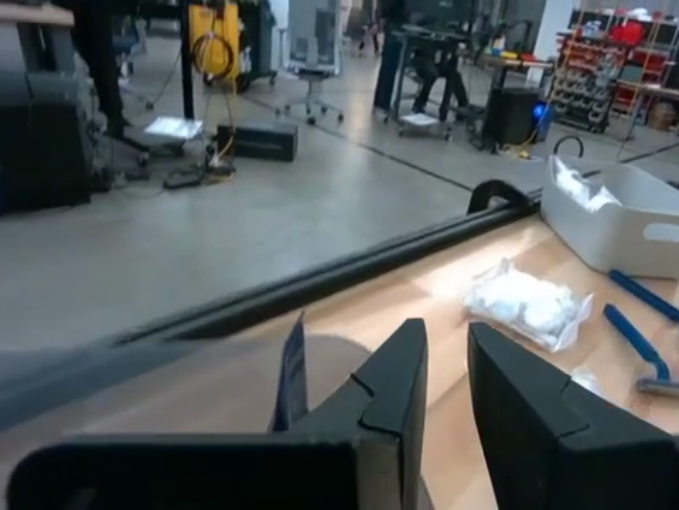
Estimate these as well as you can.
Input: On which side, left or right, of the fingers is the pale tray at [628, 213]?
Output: right
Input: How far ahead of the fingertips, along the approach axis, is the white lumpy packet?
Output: 25.4 centimetres
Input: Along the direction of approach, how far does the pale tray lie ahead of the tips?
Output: 36.1 centimetres
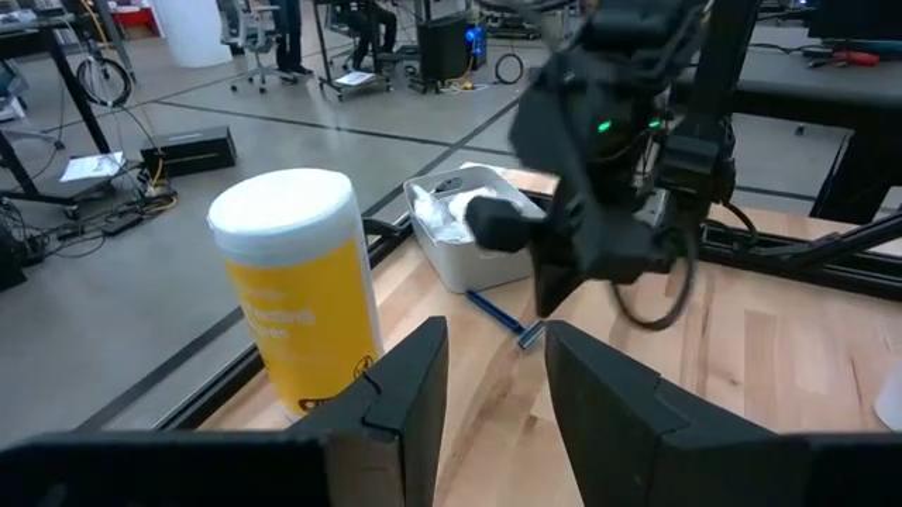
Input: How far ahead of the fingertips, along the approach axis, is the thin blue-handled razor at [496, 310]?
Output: 38.2 centimetres
